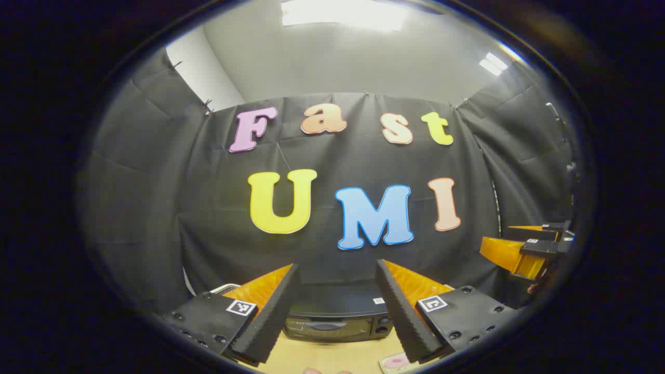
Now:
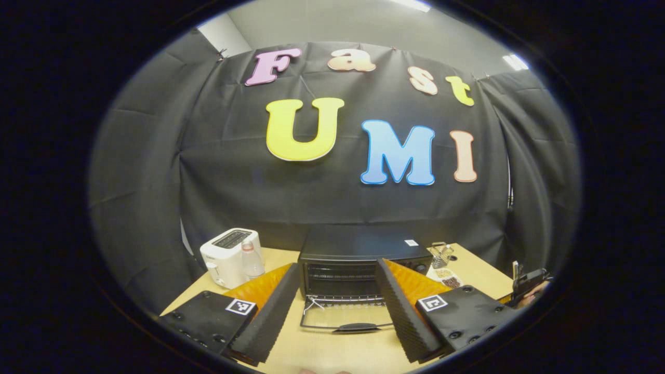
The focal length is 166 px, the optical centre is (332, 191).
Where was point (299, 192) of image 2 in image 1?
[284, 258]
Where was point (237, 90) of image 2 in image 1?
[222, 156]
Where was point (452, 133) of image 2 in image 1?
[430, 183]
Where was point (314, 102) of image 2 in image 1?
[289, 174]
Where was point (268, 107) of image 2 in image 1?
[249, 180]
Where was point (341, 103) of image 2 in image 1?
[313, 174]
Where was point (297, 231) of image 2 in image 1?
hidden
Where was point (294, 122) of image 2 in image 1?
[273, 197]
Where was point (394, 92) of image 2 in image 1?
[367, 151]
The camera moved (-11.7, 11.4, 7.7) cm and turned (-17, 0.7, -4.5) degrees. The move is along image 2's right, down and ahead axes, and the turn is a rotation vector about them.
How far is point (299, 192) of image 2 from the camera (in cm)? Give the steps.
Match in image 1: (284, 258)
Lens distortion: too large to triangulate
Estimated depth ≈ 68.4 cm
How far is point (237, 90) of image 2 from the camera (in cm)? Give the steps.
Match in image 1: (222, 156)
Lens distortion: too large to triangulate
Estimated depth ≈ 59.8 cm
